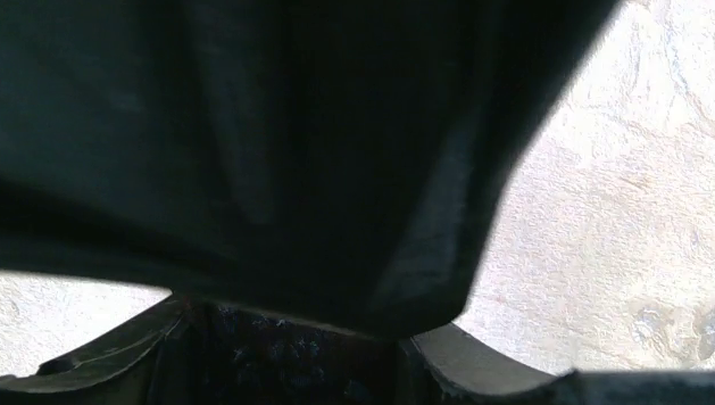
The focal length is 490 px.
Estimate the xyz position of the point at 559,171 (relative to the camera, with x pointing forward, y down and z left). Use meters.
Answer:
(0.159, -0.010, -0.064)

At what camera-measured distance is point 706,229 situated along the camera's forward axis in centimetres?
16.8

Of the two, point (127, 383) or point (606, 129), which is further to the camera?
point (606, 129)

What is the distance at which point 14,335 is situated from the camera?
0.149 m

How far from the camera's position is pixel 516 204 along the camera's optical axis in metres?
0.160

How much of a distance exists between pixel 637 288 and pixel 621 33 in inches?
3.24

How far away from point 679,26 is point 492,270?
0.095 meters

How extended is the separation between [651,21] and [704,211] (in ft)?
0.210

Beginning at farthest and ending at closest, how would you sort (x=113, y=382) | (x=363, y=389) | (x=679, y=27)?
(x=679, y=27) > (x=363, y=389) > (x=113, y=382)

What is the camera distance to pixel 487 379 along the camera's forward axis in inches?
2.57

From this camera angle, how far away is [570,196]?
16.1 cm

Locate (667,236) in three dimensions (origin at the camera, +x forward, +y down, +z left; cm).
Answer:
(16.7, 1.1, -10.1)

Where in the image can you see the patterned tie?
(292, 352)

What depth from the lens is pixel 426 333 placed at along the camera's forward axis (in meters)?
0.092

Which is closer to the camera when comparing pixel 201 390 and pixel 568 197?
pixel 201 390

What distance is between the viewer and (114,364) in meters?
0.071

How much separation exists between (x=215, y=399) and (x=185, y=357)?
23 millimetres

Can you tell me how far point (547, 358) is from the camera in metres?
0.169
